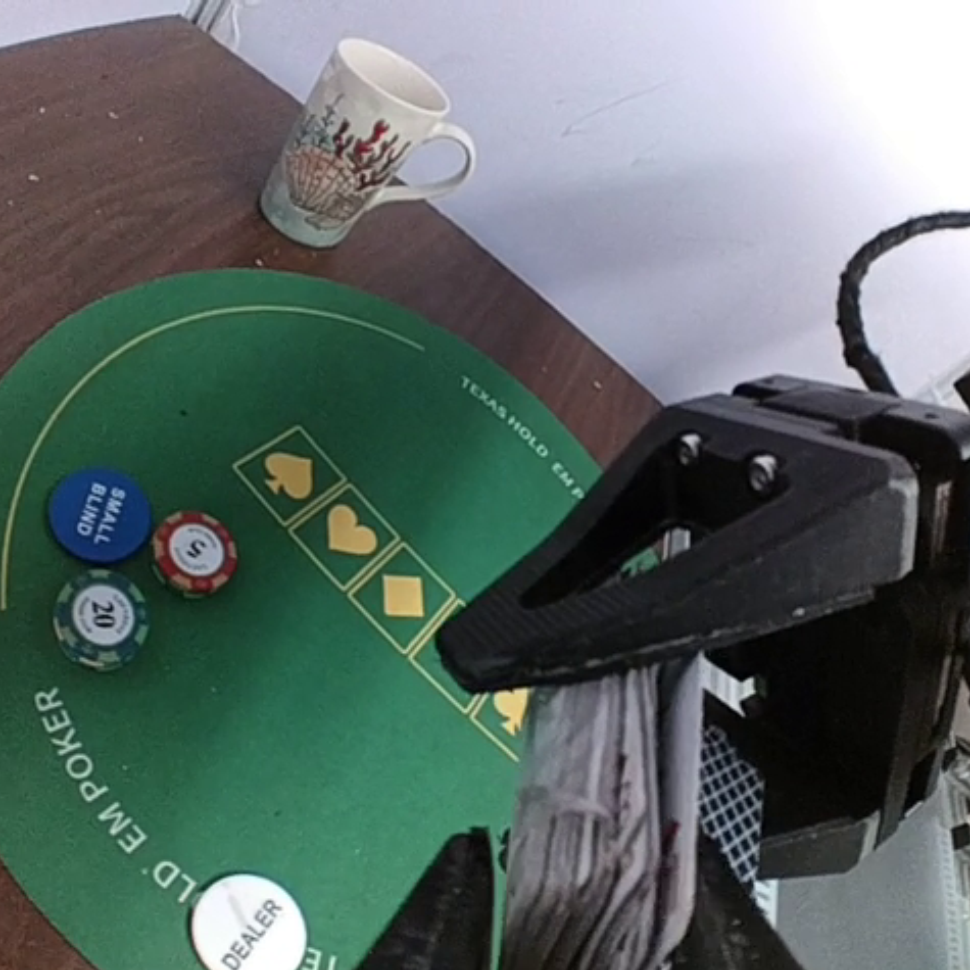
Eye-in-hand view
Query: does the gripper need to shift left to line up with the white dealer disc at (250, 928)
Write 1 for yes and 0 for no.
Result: 1
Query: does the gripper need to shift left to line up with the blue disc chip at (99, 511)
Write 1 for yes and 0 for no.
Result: 1
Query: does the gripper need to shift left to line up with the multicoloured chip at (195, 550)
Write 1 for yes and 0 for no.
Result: 1
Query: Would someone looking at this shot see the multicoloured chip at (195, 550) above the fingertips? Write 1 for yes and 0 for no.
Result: 1.
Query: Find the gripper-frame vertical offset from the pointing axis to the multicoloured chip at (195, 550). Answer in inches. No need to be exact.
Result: The gripper should go 2 in down.
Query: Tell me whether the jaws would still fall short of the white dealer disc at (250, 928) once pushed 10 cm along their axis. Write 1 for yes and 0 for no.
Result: 0
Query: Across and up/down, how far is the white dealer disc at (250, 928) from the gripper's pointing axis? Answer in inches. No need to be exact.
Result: Move the gripper 5 in left and 6 in down.
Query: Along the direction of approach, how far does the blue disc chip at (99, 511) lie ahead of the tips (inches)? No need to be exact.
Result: 7 in.
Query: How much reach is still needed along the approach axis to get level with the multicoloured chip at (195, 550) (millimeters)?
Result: 180 mm or so.
